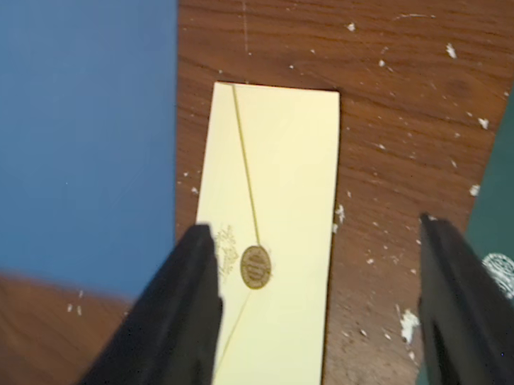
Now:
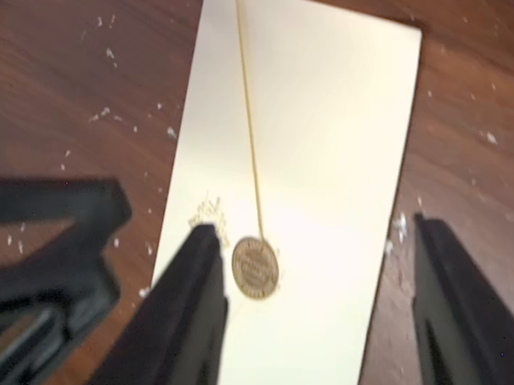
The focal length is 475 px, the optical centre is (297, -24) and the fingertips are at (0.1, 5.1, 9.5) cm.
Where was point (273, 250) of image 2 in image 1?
[266, 251]
